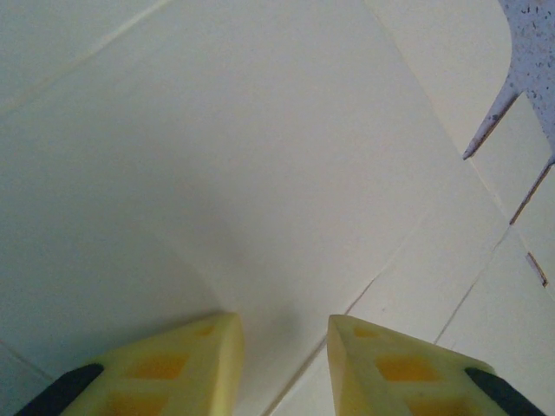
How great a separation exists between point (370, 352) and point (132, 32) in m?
0.09

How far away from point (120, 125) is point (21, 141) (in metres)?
0.02

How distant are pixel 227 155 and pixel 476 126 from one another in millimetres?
105

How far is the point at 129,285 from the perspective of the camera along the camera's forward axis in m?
0.08

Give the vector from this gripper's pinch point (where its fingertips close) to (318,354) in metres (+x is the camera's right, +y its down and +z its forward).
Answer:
(0.012, 0.011, 0.012)

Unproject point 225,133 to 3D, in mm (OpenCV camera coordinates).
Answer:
(-14, -20, 92)

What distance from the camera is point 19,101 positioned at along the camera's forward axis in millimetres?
74

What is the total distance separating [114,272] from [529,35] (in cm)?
19.1

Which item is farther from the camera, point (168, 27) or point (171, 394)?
point (168, 27)

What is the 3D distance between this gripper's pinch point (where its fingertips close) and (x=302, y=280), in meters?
0.02

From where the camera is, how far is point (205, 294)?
90 millimetres

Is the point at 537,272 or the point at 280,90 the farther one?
the point at 537,272

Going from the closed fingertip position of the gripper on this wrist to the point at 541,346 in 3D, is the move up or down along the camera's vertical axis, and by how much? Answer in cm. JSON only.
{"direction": "down", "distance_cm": 3.0}

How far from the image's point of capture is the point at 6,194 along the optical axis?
73 millimetres

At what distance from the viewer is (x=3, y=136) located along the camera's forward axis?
72 mm

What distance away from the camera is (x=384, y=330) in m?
0.08

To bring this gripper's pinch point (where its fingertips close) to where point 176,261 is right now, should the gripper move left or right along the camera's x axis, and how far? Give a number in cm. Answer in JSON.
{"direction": "left", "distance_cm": 2.7}

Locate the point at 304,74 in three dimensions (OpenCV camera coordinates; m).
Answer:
(0.008, -0.041, 0.103)

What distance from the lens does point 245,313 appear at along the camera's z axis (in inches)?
3.73

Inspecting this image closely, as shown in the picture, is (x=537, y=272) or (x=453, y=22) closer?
(x=453, y=22)

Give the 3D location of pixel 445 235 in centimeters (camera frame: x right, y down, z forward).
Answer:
(6.4, 1.1, 12.9)

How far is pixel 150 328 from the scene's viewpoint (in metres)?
0.08

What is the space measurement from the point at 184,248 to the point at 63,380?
37 millimetres

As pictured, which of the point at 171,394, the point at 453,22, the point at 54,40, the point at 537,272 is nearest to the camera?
the point at 171,394

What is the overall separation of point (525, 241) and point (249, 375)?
0.14 metres

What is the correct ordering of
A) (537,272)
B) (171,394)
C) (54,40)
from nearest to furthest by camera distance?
(171,394) → (54,40) → (537,272)

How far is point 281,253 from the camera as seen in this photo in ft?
0.33
